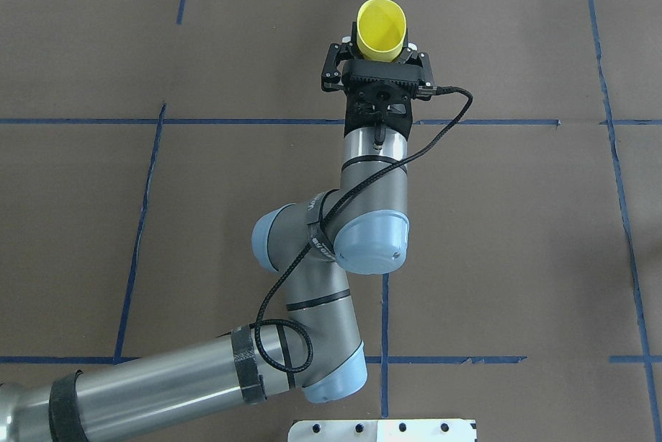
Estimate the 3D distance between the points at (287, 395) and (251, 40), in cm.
63.0
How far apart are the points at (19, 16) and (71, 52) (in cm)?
14.8
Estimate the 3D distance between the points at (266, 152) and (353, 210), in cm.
41.0
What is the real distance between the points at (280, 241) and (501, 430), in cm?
43.1
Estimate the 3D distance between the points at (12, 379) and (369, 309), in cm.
53.2
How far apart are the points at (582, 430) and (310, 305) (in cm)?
45.7
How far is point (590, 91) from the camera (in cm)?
92.6
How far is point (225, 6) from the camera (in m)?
0.980
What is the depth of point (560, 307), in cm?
78.9
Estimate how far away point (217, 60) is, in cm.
93.7
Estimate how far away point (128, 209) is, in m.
0.833
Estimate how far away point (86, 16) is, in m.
0.975
